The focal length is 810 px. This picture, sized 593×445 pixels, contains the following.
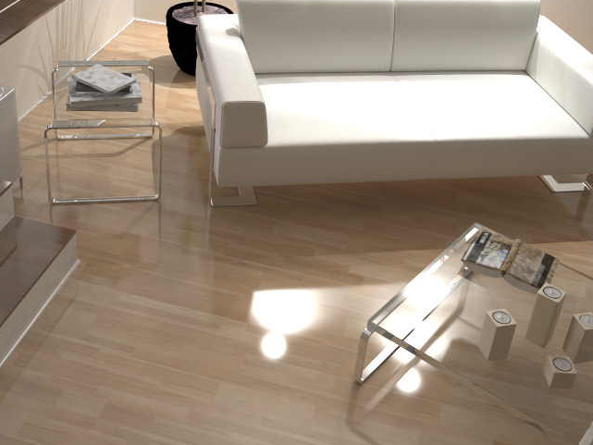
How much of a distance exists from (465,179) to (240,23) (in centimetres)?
127

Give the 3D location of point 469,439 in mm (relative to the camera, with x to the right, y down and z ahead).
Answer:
(522, 650, 2600)

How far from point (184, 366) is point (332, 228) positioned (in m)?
0.97

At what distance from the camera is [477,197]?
369cm

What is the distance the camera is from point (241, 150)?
124 inches

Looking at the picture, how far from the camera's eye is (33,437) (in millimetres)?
2437

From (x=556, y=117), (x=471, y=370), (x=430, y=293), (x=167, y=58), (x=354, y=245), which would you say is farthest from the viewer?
(x=167, y=58)

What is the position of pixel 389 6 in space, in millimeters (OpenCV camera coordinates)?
(425, -983, 3632)

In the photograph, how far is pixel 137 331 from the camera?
282 cm

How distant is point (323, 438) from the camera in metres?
2.55

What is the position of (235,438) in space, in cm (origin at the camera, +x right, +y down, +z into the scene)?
(-18, 63, 251)

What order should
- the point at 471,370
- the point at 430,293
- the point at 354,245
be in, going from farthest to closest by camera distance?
the point at 354,245 → the point at 430,293 → the point at 471,370

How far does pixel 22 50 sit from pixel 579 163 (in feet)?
8.49

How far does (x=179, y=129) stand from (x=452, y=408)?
1941 millimetres

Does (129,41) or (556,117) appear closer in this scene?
(556,117)

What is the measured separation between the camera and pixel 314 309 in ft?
9.83

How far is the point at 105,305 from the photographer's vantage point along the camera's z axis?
9.52 feet

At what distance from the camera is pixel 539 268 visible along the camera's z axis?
112 inches

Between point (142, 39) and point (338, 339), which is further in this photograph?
point (142, 39)

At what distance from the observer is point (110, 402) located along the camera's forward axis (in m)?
2.57

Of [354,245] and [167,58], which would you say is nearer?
[354,245]

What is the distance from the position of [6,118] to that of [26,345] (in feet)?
3.11

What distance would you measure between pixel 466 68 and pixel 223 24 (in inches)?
46.4
